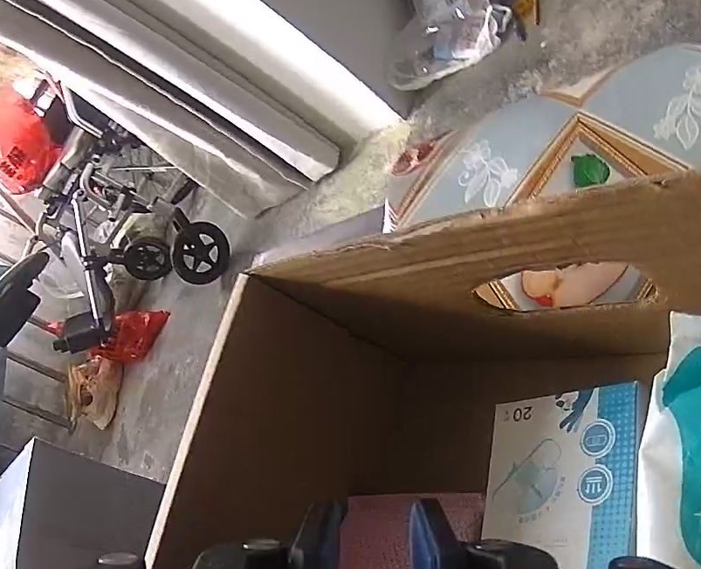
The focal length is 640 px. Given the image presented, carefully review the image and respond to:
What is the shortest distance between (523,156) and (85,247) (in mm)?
1368

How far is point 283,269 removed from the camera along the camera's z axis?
297mm

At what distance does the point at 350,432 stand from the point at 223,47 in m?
1.230

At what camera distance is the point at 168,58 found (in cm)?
130.8

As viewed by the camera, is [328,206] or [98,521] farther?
[328,206]

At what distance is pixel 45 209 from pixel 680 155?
1995 mm

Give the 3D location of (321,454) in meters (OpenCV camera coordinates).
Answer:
(-0.014, 0.084, 0.316)

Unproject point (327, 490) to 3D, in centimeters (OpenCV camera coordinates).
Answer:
(-1.2, 10.2, 31.5)

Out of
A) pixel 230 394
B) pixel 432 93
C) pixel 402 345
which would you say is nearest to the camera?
pixel 230 394

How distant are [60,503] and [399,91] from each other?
3.744 ft

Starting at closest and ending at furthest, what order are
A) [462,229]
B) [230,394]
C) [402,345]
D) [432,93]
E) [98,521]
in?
[462,229] → [230,394] → [402,345] → [98,521] → [432,93]

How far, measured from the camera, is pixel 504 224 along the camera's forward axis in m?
0.220

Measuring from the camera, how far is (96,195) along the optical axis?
1.572 m

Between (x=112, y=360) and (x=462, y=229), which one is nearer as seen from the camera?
(x=462, y=229)

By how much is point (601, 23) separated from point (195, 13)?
2.701 feet

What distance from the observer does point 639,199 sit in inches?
7.18

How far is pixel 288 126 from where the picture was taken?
148.2cm

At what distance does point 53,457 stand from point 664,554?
3.954ft

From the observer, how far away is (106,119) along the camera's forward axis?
1.582 m

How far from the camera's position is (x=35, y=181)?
68.75 inches

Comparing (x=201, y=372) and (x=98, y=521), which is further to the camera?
(x=201, y=372)

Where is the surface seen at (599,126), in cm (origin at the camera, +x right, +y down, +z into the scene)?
(14.8, -9.8, 36.5)

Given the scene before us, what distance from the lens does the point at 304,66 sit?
1.385m
